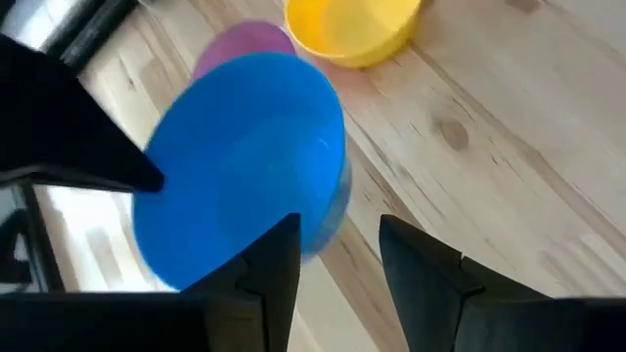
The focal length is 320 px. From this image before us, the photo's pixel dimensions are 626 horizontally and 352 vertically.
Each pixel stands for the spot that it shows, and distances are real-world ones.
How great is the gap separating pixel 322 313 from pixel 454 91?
21.9cm

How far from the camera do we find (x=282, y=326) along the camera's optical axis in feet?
0.244

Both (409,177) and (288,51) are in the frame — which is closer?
(409,177)

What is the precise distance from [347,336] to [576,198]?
0.658 ft

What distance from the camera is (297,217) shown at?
10.4 cm

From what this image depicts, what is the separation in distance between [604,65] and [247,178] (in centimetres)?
25.9

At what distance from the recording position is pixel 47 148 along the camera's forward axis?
127 millimetres

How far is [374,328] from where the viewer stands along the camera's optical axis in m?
0.258

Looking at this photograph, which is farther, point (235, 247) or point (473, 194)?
point (473, 194)

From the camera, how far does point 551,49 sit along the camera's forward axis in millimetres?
236

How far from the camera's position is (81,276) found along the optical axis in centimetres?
40.6

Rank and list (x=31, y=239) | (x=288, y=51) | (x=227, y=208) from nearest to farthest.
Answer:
(x=227, y=208) → (x=288, y=51) → (x=31, y=239)

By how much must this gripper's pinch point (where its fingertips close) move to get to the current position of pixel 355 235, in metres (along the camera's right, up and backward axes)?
(0.025, -0.028, -0.165)

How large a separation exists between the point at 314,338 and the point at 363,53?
24.4 cm

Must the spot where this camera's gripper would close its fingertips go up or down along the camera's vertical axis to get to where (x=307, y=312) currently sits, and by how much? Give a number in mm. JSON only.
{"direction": "down", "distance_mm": 99}

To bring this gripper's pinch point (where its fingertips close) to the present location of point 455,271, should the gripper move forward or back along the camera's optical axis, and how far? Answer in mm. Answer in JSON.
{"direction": "back", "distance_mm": 43}

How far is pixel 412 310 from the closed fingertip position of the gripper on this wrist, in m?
0.035

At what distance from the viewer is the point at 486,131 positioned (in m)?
0.246

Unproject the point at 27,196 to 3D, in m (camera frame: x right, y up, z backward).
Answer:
(-0.425, -0.023, -0.463)

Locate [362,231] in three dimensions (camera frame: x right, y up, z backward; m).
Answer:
(0.040, -0.044, -0.272)

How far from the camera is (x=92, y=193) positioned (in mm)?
422

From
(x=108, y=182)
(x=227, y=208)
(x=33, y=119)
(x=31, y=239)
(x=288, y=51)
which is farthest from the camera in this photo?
(x=31, y=239)

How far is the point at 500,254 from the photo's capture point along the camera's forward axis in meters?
0.231

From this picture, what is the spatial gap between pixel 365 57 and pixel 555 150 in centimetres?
15.8

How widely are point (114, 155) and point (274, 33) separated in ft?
0.645

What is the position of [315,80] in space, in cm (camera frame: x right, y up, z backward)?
(0.0, 4.7, -14.9)

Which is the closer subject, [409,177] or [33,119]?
[33,119]
